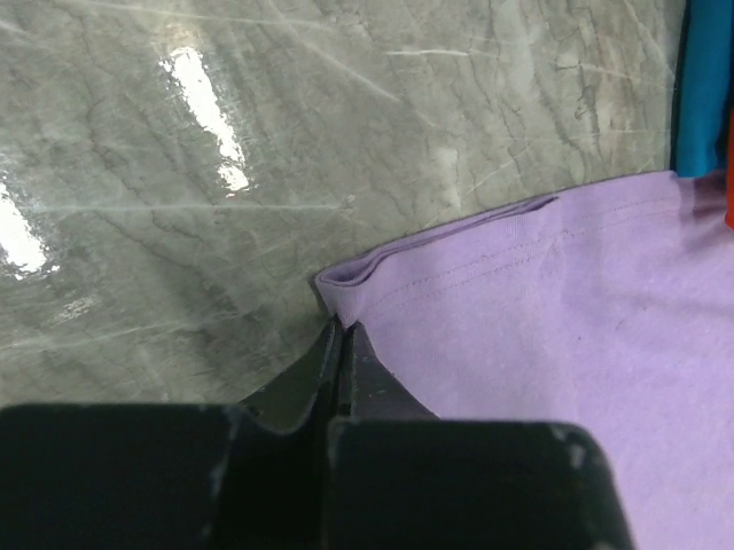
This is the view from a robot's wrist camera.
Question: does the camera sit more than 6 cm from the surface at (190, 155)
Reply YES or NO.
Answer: YES.

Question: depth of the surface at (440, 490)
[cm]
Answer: 3.0 cm.

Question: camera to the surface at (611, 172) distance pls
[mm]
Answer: 192 mm.

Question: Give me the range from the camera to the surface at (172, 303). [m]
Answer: 0.134 m.

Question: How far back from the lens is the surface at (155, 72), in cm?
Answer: 11.9 cm.

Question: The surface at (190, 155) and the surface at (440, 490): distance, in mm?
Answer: 121 mm.

